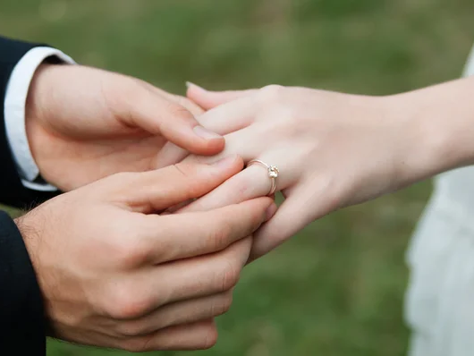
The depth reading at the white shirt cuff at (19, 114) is 0.583 m.
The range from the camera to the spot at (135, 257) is 0.459 m.
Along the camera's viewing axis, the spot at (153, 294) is 0.465 m out.
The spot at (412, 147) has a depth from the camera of 0.525 m.
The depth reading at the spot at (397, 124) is 0.529 m.
